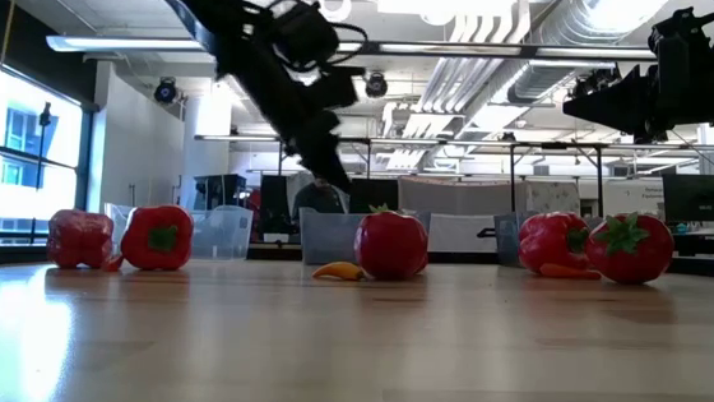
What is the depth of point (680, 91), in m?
0.355
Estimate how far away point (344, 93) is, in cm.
49.8
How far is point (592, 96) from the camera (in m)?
0.460
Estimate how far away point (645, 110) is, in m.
0.415
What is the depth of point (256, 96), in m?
0.487
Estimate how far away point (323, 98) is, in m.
0.492
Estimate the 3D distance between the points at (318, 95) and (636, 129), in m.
0.399
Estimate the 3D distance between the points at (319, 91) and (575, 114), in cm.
29.4
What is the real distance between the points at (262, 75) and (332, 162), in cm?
13.0
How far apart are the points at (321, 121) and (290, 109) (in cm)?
7.5
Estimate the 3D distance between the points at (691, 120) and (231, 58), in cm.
49.0
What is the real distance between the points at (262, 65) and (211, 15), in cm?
7.3
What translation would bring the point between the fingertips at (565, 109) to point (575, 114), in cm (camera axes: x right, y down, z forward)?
0.5, 0.8, -1.2
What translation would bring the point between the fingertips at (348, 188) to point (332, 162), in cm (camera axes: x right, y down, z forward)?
-2.0, -3.1, -2.1
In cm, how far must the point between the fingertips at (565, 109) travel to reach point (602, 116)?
4.3
